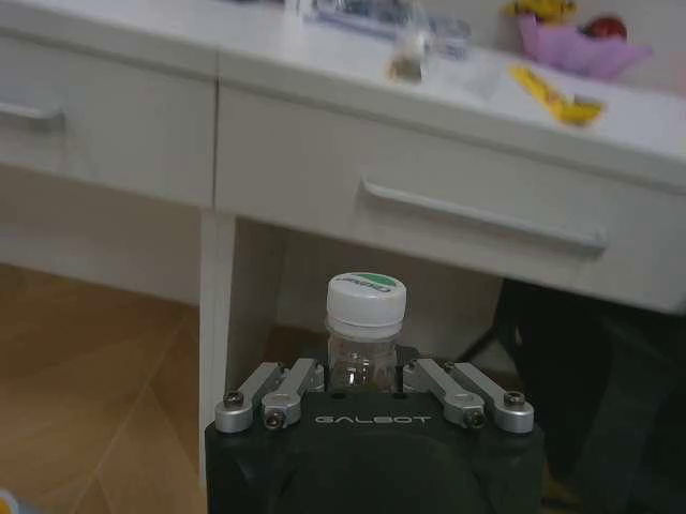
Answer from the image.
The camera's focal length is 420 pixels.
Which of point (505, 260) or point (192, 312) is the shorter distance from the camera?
point (505, 260)
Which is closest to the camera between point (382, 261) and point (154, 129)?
point (154, 129)
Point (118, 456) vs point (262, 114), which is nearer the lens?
point (262, 114)
